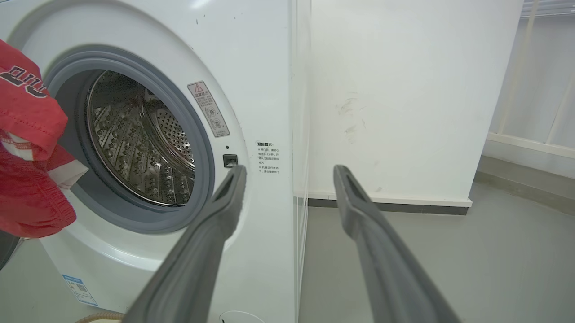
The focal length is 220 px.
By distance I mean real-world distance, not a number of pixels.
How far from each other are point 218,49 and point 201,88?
0.216 ft

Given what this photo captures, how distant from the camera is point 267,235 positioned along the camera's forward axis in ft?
1.22

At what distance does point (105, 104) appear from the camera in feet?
1.70

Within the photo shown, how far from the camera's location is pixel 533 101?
42.98 inches

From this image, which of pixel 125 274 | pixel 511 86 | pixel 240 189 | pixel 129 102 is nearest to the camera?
pixel 240 189

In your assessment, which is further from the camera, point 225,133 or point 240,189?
point 225,133

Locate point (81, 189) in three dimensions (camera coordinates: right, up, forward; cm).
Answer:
(-41.0, -6.0, 43.2)

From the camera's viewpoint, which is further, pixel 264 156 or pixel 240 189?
pixel 264 156

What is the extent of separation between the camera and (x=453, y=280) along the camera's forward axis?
2.182 ft

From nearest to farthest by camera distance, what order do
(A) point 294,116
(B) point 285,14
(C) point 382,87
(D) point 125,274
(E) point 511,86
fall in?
(B) point 285,14 < (A) point 294,116 < (D) point 125,274 < (C) point 382,87 < (E) point 511,86

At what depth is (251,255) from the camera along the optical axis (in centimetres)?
39.7

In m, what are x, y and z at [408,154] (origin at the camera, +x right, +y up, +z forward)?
(0.490, 0.017, 0.883)

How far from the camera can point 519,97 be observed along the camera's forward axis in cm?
112.7

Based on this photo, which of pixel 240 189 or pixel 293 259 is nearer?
pixel 240 189

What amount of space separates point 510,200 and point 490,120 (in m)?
0.54

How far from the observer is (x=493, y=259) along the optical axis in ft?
2.38

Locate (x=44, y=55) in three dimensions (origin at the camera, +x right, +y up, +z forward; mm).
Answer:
(-384, 165, 329)

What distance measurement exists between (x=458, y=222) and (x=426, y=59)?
672 millimetres

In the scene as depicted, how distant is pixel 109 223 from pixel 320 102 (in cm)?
74.4

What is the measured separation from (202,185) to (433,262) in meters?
0.79

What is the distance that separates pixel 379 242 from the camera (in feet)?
0.24

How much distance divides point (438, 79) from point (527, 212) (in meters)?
0.77

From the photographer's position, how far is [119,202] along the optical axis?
0.48m
